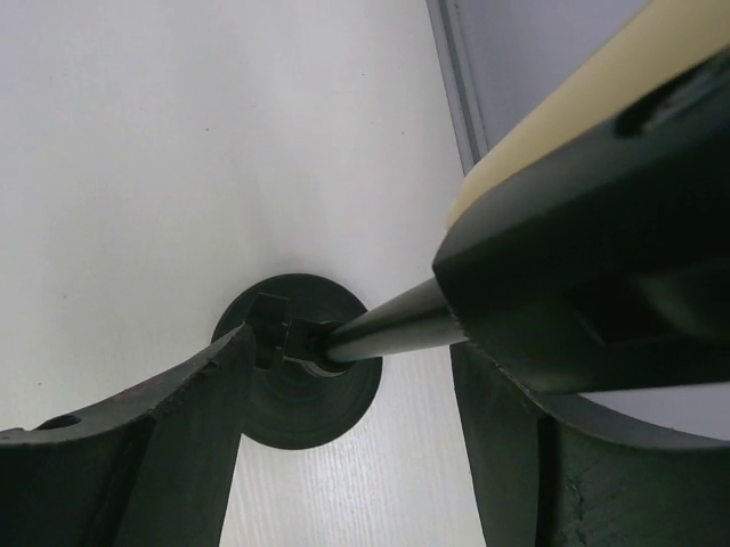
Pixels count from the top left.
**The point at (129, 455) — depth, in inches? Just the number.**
2.6

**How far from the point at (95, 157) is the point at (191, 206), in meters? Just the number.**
0.069

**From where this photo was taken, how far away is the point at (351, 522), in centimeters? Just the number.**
29.4

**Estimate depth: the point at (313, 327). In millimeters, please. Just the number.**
164

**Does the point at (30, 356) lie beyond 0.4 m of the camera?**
no

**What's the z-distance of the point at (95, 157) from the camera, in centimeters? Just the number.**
29.5

